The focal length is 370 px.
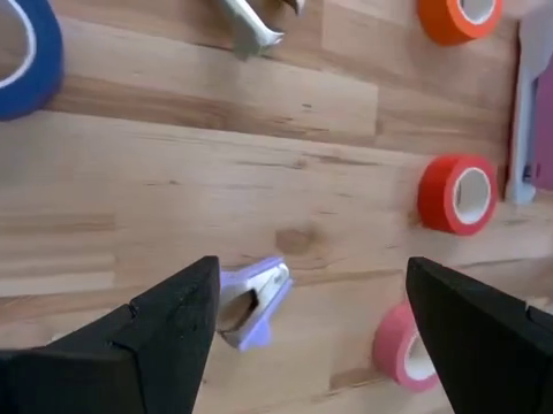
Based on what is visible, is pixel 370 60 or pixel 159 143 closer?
pixel 159 143

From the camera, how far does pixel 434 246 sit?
0.305 m

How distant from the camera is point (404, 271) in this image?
0.961ft

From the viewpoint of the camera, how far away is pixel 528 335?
0.200 ft

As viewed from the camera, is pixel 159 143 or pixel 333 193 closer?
pixel 159 143

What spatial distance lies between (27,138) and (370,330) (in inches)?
9.90

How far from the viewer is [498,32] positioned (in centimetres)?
30.8

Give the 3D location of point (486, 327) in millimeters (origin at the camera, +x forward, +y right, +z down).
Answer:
(70, 40, 23)

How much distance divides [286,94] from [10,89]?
139mm

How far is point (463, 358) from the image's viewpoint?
7.7 centimetres

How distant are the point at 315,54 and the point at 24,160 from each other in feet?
0.558

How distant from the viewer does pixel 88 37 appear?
0.177 meters

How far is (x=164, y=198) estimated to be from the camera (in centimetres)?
20.2

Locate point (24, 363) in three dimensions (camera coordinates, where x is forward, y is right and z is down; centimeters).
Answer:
(3.4, -2.3, 1.5)

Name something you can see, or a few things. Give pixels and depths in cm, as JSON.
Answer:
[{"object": "purple staple remover", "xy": [252, 301], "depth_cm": 22.0}]

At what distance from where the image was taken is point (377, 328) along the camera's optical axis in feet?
0.937

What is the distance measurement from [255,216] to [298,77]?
9.0cm
